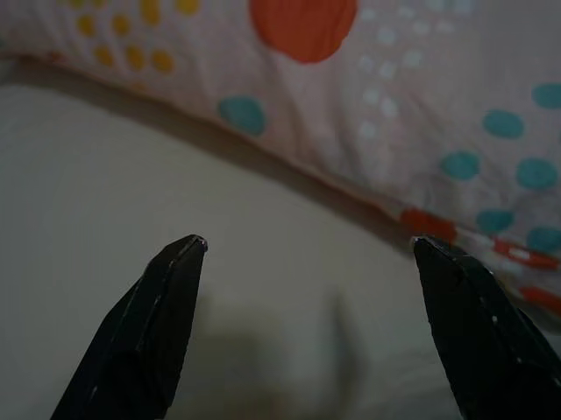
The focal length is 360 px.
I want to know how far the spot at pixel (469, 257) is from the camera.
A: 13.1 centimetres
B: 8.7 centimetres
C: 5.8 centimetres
B
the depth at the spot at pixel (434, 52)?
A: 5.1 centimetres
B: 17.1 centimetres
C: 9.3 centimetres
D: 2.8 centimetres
B
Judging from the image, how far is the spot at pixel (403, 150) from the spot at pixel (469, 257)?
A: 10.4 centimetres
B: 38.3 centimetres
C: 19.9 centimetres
A
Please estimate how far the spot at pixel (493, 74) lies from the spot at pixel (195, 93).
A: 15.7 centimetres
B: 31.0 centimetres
A
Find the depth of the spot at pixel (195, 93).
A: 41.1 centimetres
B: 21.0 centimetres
B
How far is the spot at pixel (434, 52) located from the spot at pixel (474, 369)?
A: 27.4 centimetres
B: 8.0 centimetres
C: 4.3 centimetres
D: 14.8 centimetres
D
